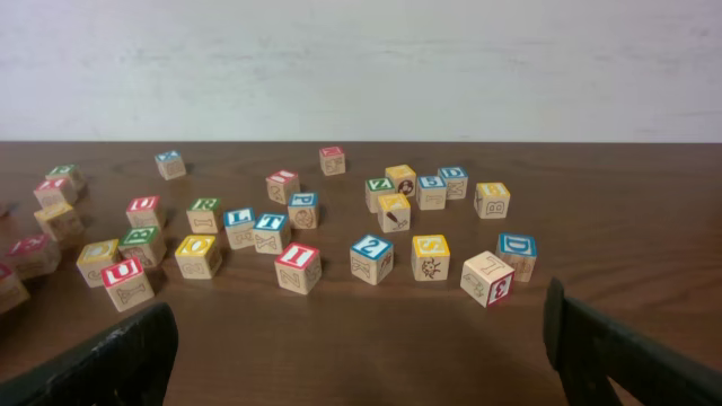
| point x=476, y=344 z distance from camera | 27.6 centimetres |
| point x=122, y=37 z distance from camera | 56.8 centimetres |
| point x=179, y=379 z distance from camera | 26.2 centimetres |
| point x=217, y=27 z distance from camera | 54.7 centimetres |
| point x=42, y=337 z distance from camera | 29.9 centimetres |
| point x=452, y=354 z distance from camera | 27.0 centimetres |
